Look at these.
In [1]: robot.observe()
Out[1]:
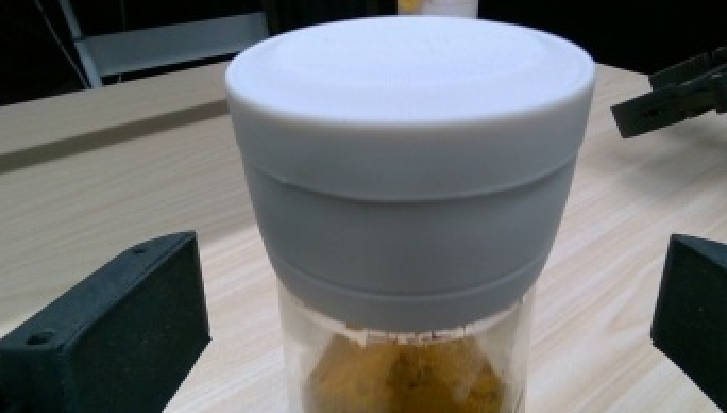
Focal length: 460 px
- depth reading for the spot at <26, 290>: 25.4 centimetres
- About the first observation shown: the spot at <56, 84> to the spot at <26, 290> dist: 222.9 centimetres
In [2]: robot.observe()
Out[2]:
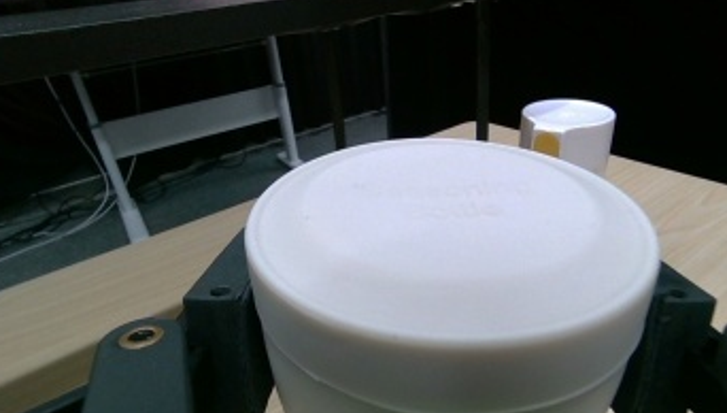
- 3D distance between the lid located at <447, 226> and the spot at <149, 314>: 37.7 centimetres
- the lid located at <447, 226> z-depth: 7.2 centimetres
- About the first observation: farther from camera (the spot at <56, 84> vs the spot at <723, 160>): the spot at <56, 84>
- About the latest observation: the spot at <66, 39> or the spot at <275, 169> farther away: the spot at <275, 169>
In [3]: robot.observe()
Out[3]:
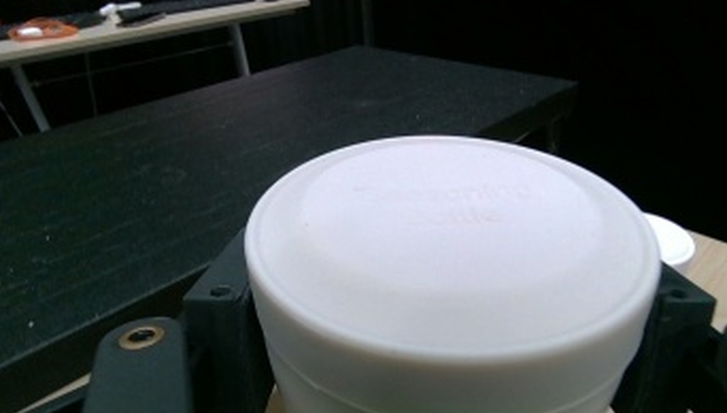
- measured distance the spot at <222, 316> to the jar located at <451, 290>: 3.7 centimetres
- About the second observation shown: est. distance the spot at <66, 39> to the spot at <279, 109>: 202.3 centimetres
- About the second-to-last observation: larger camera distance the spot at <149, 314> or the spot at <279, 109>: the spot at <279, 109>
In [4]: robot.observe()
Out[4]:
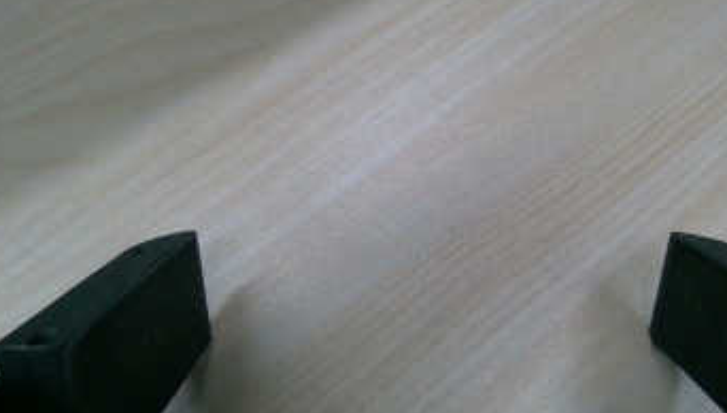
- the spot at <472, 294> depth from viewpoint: 13.3 centimetres
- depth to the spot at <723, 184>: 14.3 centimetres
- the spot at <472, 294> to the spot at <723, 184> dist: 9.1 centimetres
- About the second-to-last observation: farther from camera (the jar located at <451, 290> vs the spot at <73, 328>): the spot at <73, 328>
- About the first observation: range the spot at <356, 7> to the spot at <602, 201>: 257.3 centimetres
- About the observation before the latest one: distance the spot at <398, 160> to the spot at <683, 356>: 5.8 centimetres
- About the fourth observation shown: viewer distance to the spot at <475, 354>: 12.5 centimetres
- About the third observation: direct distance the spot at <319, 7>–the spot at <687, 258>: 239.2 centimetres
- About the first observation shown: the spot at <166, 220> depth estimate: 30.2 centimetres
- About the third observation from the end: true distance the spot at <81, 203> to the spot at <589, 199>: 241.8 centimetres
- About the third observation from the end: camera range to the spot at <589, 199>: 7.7 centimetres
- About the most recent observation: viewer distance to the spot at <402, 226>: 14.2 centimetres
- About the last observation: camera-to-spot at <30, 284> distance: 12.8 centimetres
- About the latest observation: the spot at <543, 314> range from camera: 12.9 centimetres
